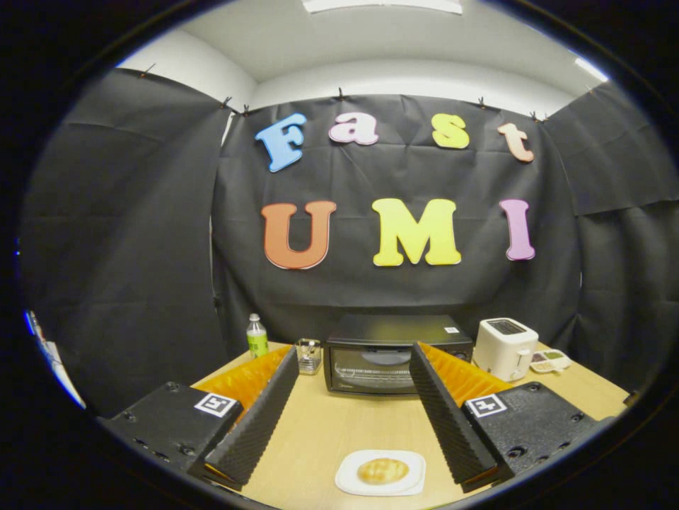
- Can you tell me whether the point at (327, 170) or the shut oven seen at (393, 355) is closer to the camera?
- The shut oven seen at (393, 355)
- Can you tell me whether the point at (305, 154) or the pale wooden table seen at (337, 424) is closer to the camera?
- The pale wooden table seen at (337, 424)
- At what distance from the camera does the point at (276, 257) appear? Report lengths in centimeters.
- Approximately 93.3 cm
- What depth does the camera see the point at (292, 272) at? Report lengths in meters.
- Approximately 0.915 m
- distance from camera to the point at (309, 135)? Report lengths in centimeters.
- Approximately 99.5 cm
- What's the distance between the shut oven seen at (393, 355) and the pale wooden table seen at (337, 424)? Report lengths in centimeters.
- Approximately 22.4 cm
